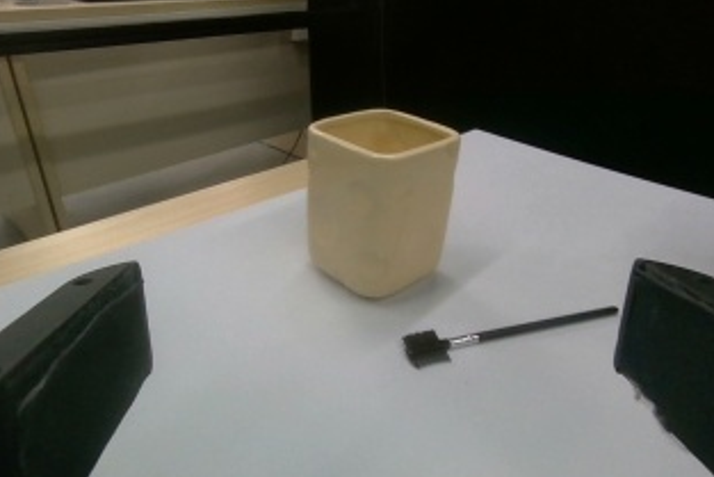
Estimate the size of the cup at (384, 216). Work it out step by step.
Physical size: about 13.8 cm
Edges: (384, 110), (384, 295)
Apparent size = 295 - 110 = 185 px
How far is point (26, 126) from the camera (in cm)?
128.5
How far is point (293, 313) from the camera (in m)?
0.336
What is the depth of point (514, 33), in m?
1.072
